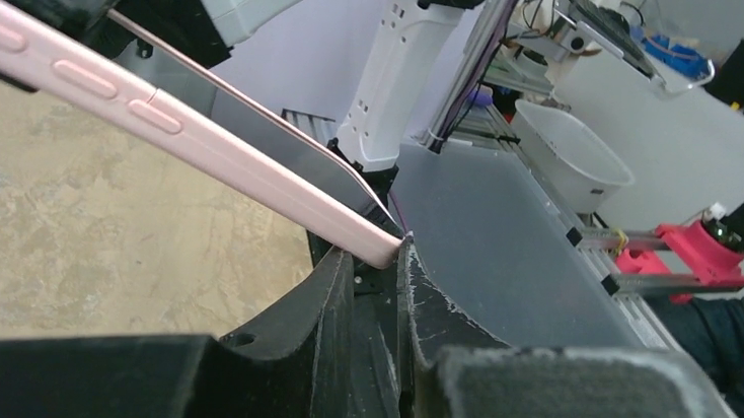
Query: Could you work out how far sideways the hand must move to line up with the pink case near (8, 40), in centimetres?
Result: left by 6.8 cm
